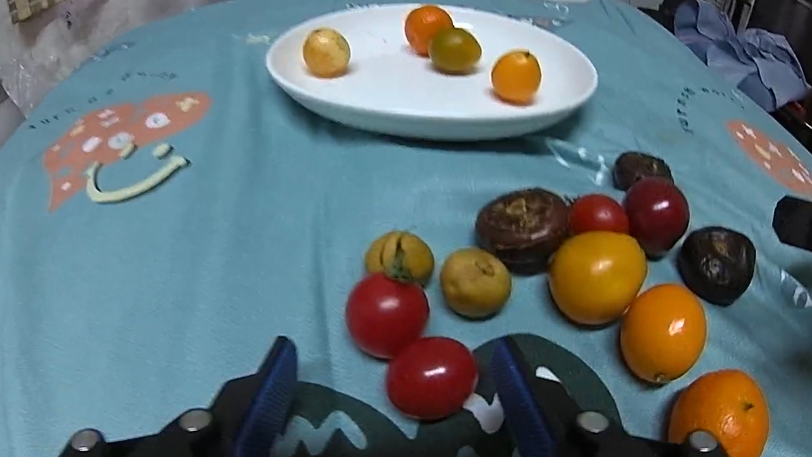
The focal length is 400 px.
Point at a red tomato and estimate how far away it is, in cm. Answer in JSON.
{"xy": [431, 377], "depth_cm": 11.6}
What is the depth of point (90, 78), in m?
0.342
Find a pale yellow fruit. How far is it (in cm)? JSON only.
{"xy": [326, 52], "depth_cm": 26.4}
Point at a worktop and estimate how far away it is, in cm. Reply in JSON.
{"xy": [133, 250], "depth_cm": 16.9}
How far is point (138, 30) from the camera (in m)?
0.495
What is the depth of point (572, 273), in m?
0.139
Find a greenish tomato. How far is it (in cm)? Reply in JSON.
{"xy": [453, 50], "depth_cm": 28.2}
